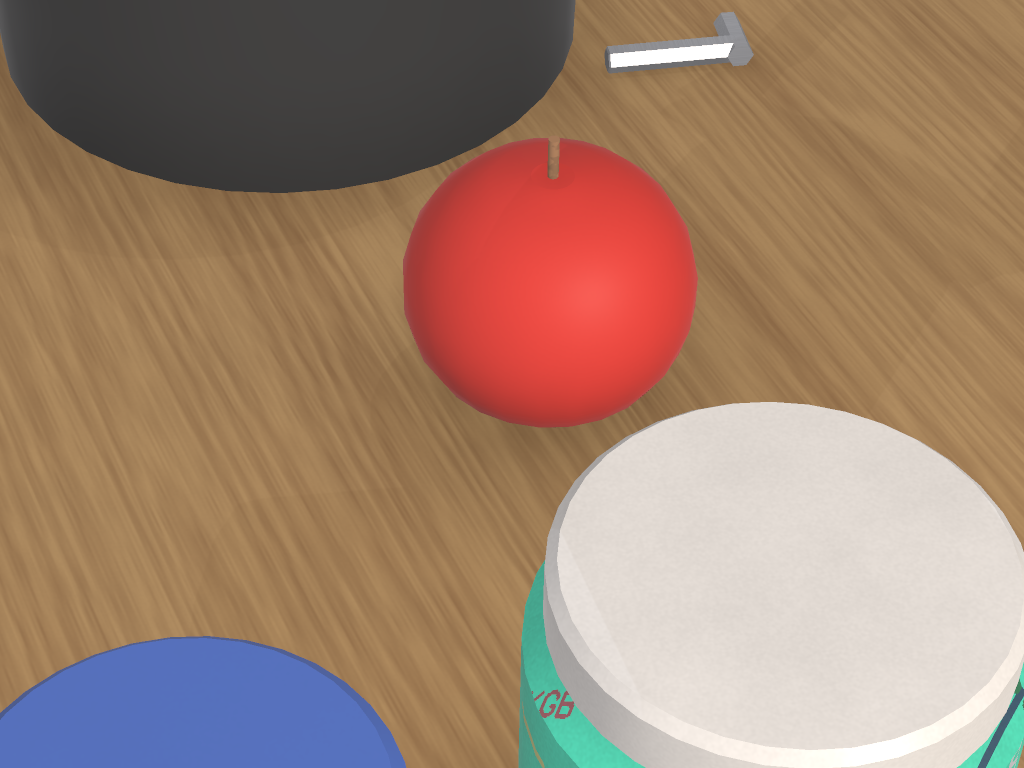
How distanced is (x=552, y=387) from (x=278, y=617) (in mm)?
78

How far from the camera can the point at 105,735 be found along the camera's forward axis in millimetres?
268

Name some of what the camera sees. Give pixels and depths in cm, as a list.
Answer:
- hex key (684, 50): 62.3 cm

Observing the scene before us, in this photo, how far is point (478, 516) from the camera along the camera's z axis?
1.640 feet

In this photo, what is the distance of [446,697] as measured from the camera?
0.462m

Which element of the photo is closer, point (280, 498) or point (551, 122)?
point (280, 498)

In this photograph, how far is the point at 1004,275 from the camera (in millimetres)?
563

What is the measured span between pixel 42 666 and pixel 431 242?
12.4cm

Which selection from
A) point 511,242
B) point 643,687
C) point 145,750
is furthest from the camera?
point 511,242

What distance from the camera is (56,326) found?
1.786 feet

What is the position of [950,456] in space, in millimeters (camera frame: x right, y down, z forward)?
(102, 17, 516)

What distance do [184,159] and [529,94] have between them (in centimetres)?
9.7

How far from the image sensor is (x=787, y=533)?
0.366 m

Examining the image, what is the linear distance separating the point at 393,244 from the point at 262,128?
4.5cm

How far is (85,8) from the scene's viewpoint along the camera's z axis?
1.828 ft

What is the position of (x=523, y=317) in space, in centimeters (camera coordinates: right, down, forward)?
(0.2, -1.4, 47.9)

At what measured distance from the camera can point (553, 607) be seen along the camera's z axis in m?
0.356

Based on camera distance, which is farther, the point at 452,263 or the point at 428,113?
the point at 428,113
